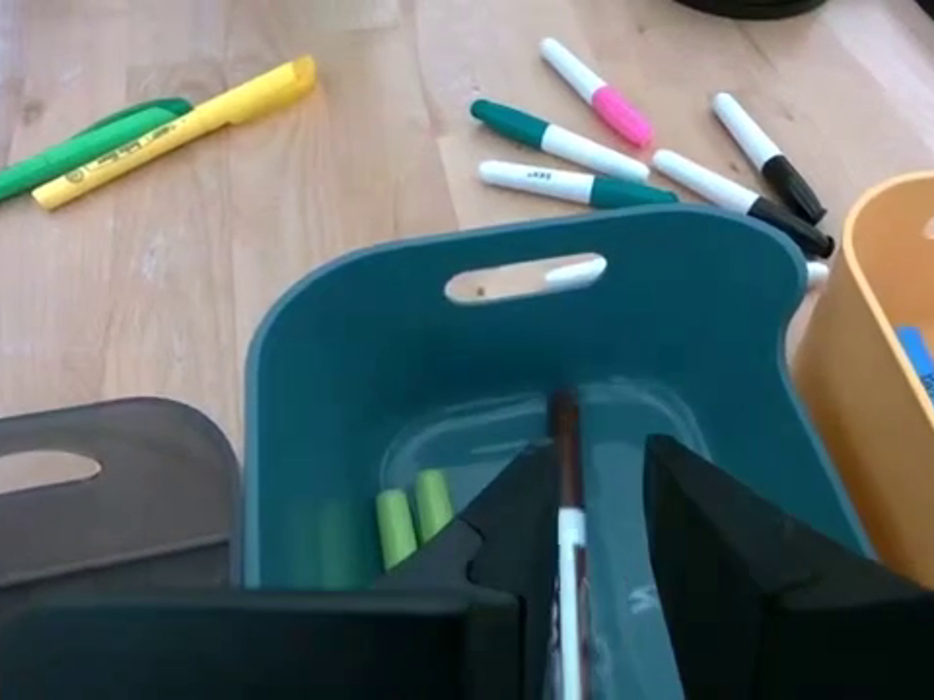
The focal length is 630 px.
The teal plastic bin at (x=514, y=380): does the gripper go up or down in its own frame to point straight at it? Down.
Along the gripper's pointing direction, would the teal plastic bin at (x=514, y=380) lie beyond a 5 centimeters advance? Yes.
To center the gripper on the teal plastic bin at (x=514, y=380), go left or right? left
